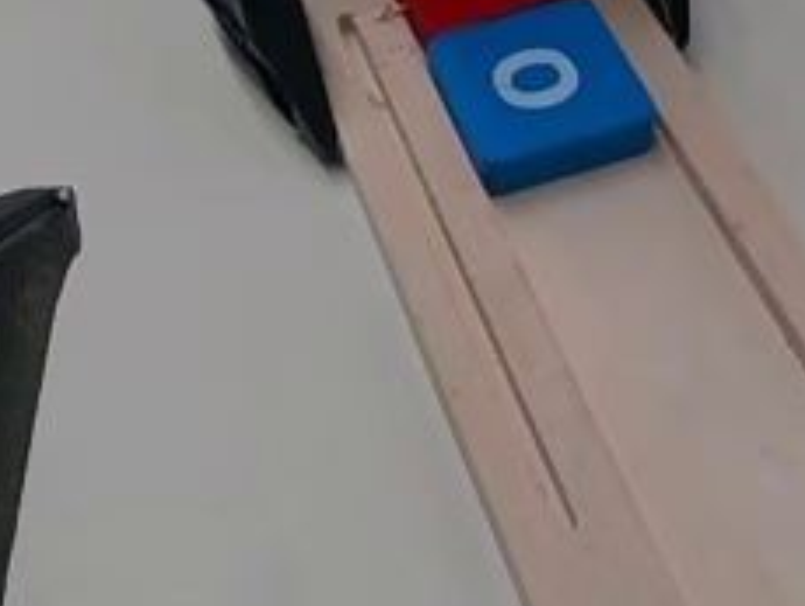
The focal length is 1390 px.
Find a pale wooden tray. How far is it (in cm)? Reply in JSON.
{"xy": [747, 548], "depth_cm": 19.0}
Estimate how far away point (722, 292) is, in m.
0.217
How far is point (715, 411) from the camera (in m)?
0.204
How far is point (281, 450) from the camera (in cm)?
20.6
